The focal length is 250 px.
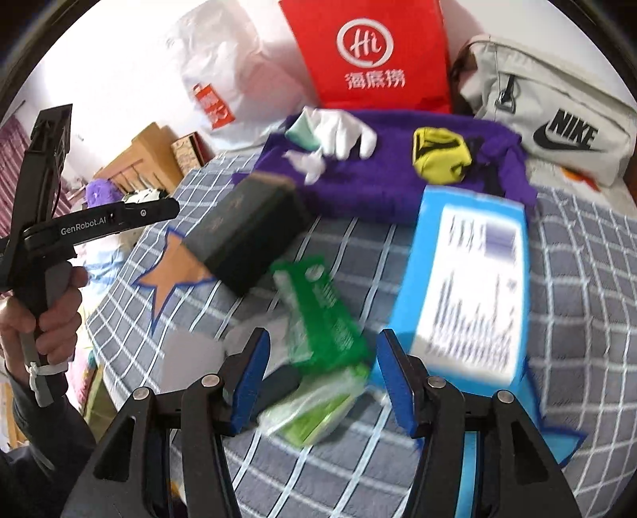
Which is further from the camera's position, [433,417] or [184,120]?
[184,120]

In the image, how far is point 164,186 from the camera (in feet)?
2.82

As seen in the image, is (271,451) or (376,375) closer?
(376,375)

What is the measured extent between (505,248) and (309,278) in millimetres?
165

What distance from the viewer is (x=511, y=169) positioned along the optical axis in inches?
7.99

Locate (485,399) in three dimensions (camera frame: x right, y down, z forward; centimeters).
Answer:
(5.9, 4.7, 6.6)

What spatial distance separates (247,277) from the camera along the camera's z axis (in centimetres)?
23.5

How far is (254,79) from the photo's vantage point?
302 millimetres

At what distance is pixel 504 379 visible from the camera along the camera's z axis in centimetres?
9.5

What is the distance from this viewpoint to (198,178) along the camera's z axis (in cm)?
43.4

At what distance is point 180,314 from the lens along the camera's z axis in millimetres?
256

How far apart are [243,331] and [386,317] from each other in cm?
12.8

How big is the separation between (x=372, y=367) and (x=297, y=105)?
1.420 feet

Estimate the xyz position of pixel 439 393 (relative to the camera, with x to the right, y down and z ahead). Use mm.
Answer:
(38, 40, 67)

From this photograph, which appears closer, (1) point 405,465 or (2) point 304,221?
(1) point 405,465

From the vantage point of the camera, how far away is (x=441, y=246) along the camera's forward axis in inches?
5.78

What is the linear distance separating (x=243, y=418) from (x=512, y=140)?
0.37 meters

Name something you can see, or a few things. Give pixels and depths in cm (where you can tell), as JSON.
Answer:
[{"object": "yellow pouch", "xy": [438, 155], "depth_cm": 23.1}, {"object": "green packet", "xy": [322, 318], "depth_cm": 18.4}, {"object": "grey Nike bag", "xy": [557, 119]}, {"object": "purple towel", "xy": [378, 183]}, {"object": "blue box", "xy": [466, 287], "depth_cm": 12.8}, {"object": "white glove", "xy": [342, 132], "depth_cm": 29.9}]
